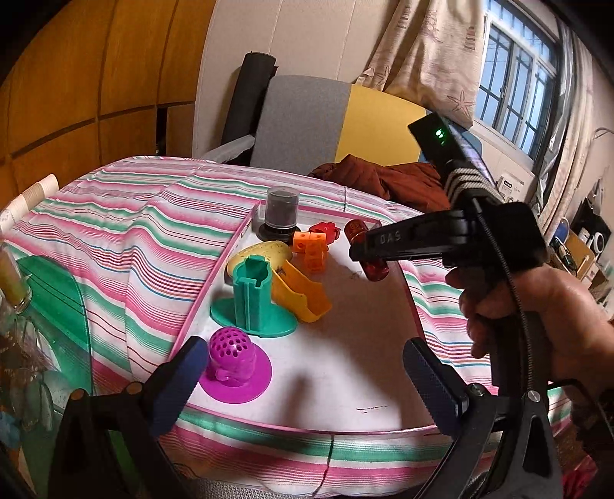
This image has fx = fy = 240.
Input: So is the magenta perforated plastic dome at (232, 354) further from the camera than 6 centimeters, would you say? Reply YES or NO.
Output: YES.
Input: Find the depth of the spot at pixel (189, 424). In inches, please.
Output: 4.8 inches.
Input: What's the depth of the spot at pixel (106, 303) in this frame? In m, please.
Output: 0.172 meters.
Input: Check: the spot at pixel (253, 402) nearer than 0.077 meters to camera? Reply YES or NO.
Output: NO.
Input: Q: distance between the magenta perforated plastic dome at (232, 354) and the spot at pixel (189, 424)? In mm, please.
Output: 66 millimeters.
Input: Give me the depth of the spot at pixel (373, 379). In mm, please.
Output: 175 millimeters.
